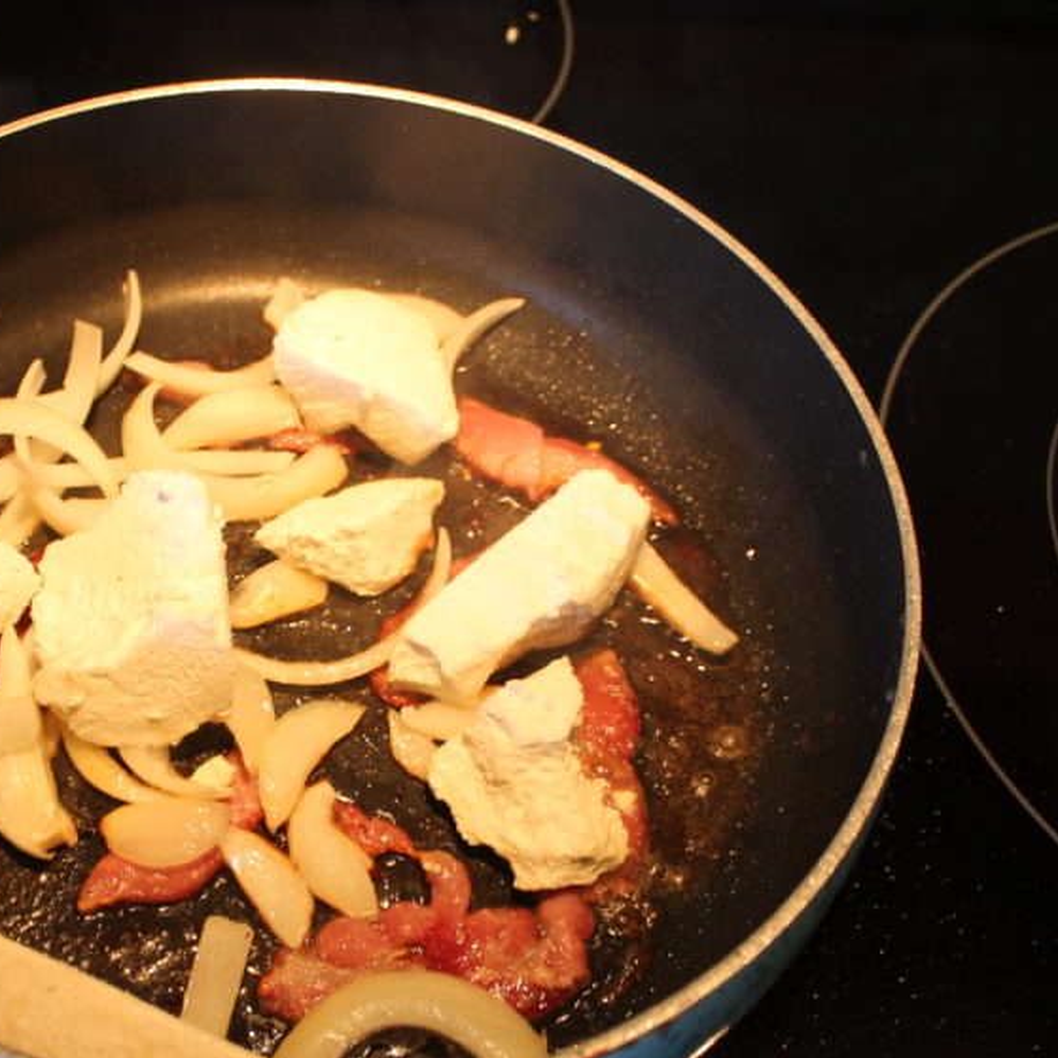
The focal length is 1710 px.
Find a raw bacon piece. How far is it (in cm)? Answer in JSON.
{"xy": [445, 949], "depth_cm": 38.0}
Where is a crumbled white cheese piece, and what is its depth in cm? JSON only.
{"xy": [137, 617], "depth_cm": 38.7}
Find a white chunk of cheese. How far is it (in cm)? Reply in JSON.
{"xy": [80, 1019], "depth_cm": 34.7}
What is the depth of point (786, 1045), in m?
0.368
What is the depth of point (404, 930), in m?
0.383
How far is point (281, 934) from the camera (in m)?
0.381
